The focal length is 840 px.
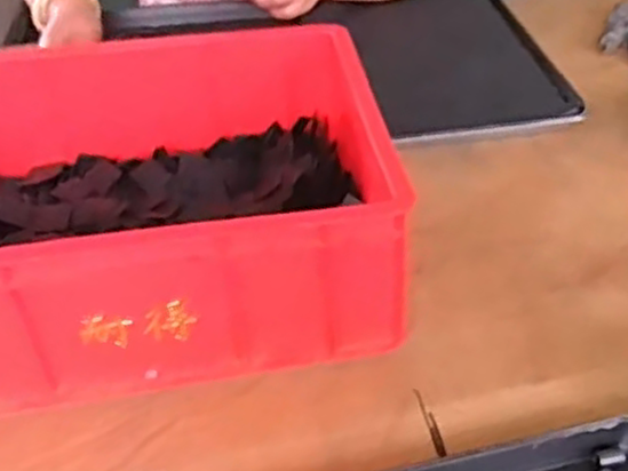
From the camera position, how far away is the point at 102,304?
0.595 m

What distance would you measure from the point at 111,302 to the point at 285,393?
0.463 feet

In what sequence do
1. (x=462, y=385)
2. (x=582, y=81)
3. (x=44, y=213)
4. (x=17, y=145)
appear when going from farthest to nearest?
(x=582, y=81) > (x=17, y=145) > (x=44, y=213) > (x=462, y=385)

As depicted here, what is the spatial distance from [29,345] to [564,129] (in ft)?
1.923

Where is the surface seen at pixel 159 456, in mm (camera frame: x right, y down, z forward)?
(-106, 156, 597)

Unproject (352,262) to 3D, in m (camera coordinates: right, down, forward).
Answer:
(0.030, 0.020, 0.600)

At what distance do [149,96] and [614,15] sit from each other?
0.646 m

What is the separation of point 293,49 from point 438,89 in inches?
9.50

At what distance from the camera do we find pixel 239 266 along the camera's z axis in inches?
23.29

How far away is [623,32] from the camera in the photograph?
1072 mm

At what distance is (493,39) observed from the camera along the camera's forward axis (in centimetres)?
105.2

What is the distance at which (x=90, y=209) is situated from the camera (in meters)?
0.758

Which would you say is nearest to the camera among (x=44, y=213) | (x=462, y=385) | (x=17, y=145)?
(x=462, y=385)

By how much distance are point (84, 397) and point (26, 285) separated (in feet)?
0.364

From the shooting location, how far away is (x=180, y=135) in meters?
0.851

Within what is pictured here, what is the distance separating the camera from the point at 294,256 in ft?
1.940

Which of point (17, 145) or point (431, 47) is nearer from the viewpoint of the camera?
point (17, 145)

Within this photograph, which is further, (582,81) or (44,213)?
(582,81)

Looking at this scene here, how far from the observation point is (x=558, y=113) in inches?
36.21

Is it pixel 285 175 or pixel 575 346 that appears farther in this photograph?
pixel 285 175

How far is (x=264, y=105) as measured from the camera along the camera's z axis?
82.5 cm

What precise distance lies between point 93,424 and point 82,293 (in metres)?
0.104

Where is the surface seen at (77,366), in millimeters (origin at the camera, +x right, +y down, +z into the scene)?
(-167, 96, 626)
